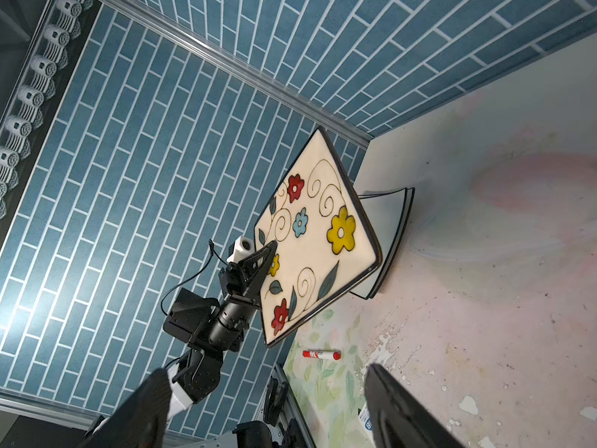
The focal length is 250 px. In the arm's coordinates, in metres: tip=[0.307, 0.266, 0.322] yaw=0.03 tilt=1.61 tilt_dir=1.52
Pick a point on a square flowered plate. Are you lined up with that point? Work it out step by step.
Square flowered plate: pixel (313, 217)
Spot straight below the gripper: right of the image
Offset right in the image ≈ 0.019 m (measured in the arm's xy plane; from this camera angle, the point appears left of the landing spot)
Offset up in the image ≈ 0.213 m
Image right, in the arm's axes = (cos(yaw), sin(yaw)) = (cos(0.03), sin(0.03)) = (1.000, 0.030)
Image up, in the arm's axes = (-sin(yaw), cos(yaw)) = (-0.030, 1.000)
Move = offset right * image right + offset up * image up = 0.019 * (1.000, 0.030) + 0.213 * (-0.030, 1.000) = (0.013, 0.214) m
New position = tip + move = (0.307, 0.266) + (0.013, 0.214) = (0.320, 0.480) m
Length of the move = sqrt(0.013^2 + 0.214^2) = 0.214 m
Lined up (within 0.02 m)? 0.214 >= 0.02, so no
